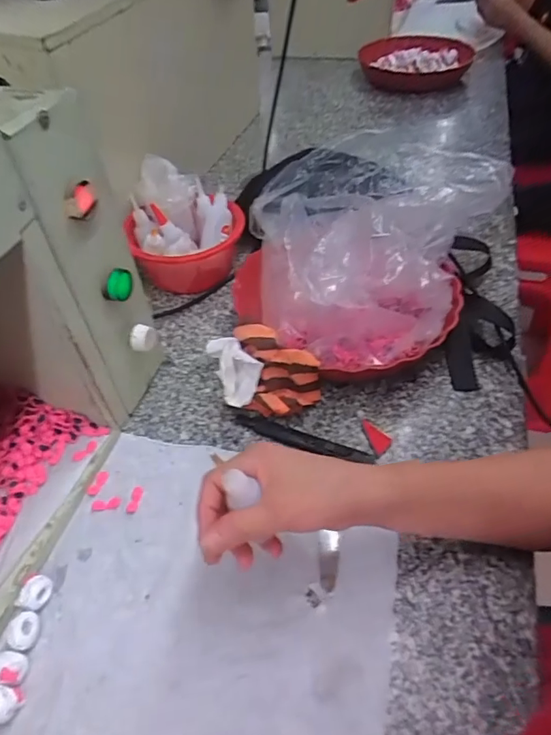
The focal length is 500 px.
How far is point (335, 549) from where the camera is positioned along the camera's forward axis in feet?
1.339

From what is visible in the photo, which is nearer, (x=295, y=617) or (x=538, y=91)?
(x=295, y=617)

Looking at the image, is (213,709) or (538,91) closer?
(213,709)

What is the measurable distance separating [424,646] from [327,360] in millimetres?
269

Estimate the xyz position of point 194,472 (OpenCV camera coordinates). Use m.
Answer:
(-0.075, 0.098, 0.468)

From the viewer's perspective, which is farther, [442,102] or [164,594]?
[442,102]

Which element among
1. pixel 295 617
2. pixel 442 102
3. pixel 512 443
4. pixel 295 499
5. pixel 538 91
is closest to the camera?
pixel 295 499

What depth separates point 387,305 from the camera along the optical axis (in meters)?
0.540

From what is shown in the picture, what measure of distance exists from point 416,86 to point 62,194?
929mm

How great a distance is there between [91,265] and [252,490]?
0.229m

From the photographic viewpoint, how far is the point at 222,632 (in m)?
0.374

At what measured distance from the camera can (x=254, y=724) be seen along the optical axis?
333mm

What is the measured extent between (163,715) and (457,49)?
51.01 inches

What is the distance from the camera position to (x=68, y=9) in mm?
582

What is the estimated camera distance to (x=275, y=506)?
0.332 meters

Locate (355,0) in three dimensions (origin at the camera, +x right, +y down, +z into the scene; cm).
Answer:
(18.3, -83.9, 115.2)

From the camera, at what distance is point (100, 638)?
37.1 cm

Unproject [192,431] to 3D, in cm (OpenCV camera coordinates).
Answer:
(-8.2, 6.4, 50.2)

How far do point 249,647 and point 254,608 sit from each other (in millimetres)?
28

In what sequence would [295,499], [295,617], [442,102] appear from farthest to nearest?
[442,102], [295,617], [295,499]

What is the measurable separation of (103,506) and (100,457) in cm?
4.6

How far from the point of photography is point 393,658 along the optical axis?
358 millimetres

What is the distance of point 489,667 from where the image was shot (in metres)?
0.351
